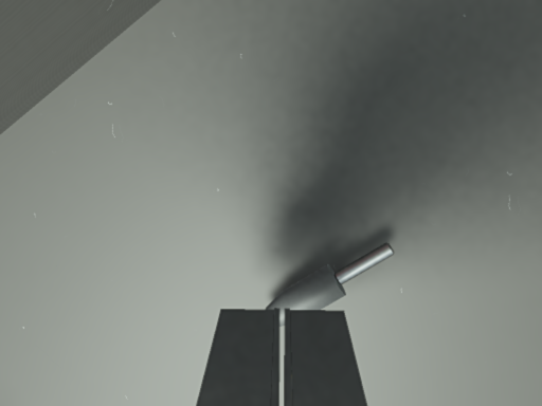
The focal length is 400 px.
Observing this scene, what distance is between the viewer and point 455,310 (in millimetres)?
117

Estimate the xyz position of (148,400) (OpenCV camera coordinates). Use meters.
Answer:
(-0.041, 0.066, 0.132)

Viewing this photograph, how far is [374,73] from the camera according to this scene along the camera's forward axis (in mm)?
110

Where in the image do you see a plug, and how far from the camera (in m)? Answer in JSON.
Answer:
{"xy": [326, 283], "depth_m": 0.110}

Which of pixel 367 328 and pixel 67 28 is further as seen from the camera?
pixel 367 328

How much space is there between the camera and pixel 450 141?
11.0cm

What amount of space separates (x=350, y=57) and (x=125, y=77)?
66 mm

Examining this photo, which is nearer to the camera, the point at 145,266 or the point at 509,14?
the point at 509,14

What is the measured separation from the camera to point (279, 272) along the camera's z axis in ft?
0.397

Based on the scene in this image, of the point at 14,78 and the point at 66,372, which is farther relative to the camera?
the point at 66,372

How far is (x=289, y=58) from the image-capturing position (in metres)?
0.112

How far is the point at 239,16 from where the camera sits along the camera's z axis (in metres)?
0.112

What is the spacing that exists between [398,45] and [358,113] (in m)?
0.021

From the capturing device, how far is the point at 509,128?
10.8cm

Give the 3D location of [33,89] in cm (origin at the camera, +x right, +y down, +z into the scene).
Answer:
(-6.9, -3.3, 11.5)

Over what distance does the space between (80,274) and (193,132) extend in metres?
0.060

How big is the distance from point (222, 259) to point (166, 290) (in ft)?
0.070

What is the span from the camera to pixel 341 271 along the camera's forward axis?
11.3 cm

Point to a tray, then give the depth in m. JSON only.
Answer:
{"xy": [269, 189], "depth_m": 0.118}
